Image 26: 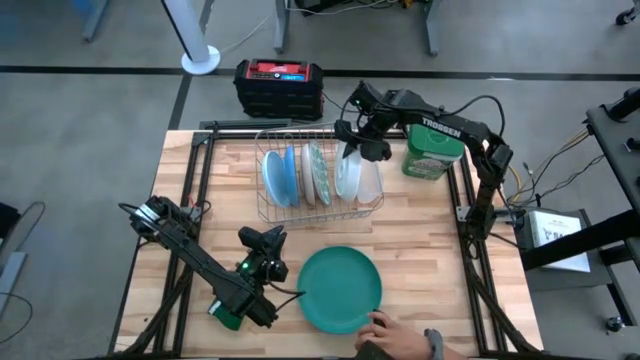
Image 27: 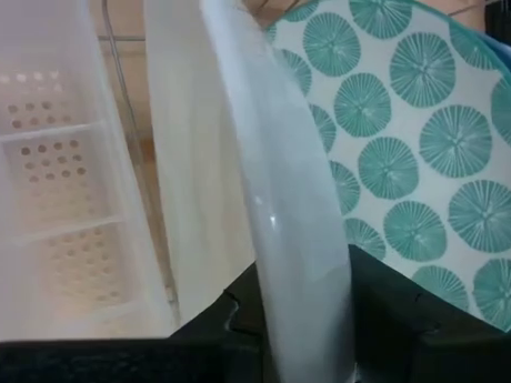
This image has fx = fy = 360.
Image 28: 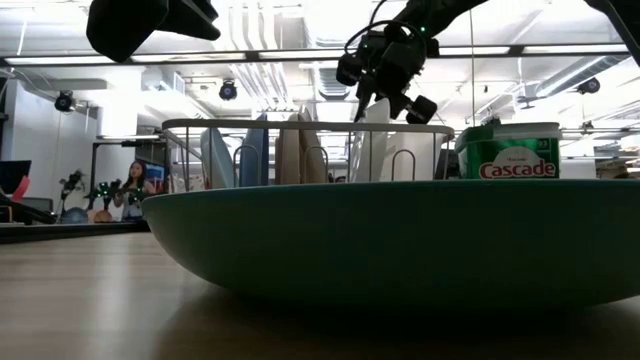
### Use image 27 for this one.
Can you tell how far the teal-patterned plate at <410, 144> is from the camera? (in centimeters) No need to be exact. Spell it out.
seventeen centimetres

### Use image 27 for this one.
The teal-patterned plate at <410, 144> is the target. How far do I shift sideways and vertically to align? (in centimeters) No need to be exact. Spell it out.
five centimetres to the right, two centimetres up

